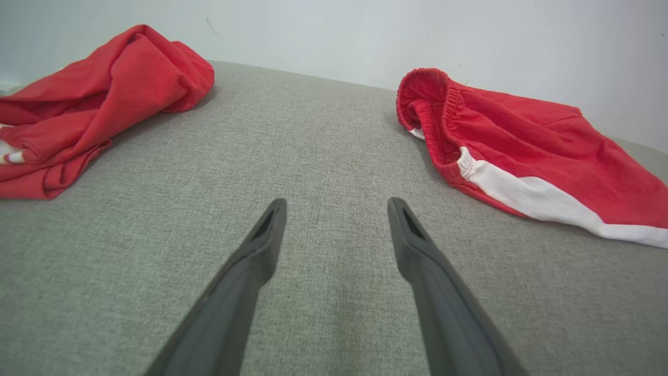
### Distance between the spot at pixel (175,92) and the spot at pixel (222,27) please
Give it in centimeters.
Approximately 39 centimeters

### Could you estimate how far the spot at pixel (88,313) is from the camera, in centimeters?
Approximately 12 centimeters

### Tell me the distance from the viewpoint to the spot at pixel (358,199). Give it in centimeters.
Approximately 19 centimeters

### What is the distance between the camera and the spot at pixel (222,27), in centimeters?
Approximately 50 centimeters

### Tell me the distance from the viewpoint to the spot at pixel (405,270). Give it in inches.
Approximately 3 inches

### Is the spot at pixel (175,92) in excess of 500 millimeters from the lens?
No

